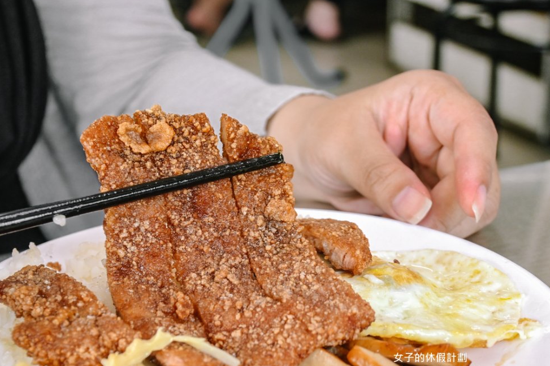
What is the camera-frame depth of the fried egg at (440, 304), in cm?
52.6
